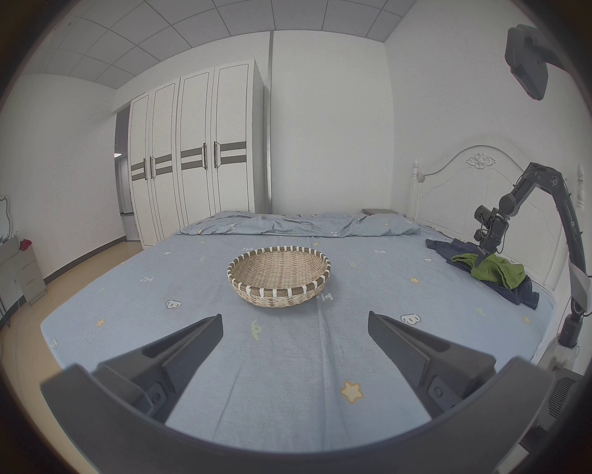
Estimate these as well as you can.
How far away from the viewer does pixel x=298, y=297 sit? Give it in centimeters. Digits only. 31.8
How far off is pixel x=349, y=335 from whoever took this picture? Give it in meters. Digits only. 0.287
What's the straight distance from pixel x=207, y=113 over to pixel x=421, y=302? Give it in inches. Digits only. 74.8
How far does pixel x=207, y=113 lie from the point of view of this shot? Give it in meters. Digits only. 1.106
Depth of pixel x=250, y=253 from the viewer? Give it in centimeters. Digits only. 51.2
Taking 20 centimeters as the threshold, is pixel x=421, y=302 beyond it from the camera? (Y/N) Y
